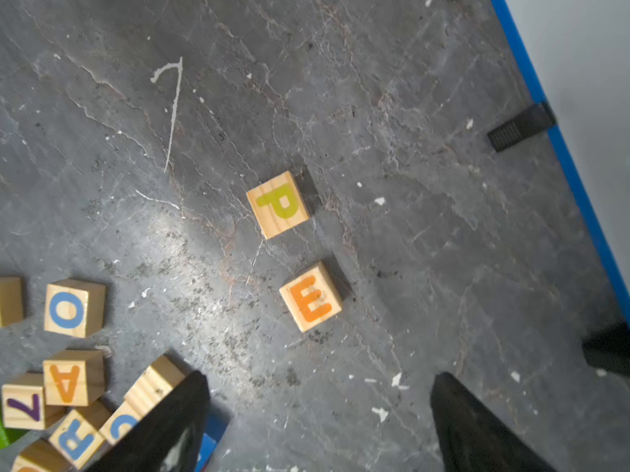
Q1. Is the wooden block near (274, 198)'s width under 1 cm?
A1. no

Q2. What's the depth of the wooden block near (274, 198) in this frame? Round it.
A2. 6 in

